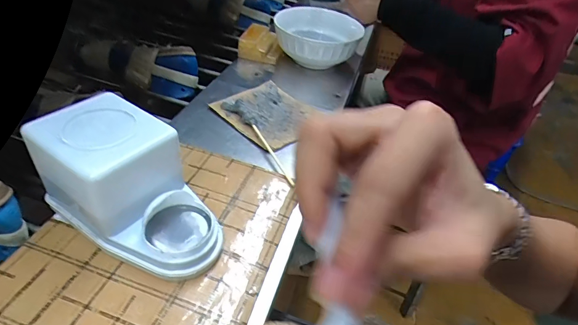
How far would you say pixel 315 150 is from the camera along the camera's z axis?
0.480ft

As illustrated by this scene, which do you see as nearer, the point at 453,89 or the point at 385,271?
the point at 385,271

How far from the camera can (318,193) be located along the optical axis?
5.81 inches

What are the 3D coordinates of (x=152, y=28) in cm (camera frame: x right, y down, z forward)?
(-36.4, -35.8, 96.1)

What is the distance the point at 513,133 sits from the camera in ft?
2.36

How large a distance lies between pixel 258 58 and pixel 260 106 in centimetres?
17.2

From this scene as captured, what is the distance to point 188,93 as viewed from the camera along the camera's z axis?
0.68 meters

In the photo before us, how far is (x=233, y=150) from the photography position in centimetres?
51.1

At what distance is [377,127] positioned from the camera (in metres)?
0.16

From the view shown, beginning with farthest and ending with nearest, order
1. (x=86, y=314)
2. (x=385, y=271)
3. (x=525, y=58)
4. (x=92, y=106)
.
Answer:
(x=525, y=58), (x=92, y=106), (x=86, y=314), (x=385, y=271)

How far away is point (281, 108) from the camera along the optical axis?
1.959 feet

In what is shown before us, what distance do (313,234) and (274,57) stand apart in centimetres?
62.6

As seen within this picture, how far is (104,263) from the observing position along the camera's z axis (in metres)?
0.34

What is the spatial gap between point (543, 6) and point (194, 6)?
0.79m

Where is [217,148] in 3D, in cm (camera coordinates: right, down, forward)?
(-10.1, -1.9, 50.5)

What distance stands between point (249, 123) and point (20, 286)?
0.33m

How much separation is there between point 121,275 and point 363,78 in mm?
914

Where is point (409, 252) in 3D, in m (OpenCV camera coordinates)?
(0.048, 0.036, 0.142)

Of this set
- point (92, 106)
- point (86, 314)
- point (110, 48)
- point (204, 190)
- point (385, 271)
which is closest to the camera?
point (385, 271)

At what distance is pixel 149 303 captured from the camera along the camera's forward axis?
1.039 ft

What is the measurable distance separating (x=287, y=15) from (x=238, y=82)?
22.3cm

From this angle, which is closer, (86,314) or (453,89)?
(86,314)

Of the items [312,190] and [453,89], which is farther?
[453,89]
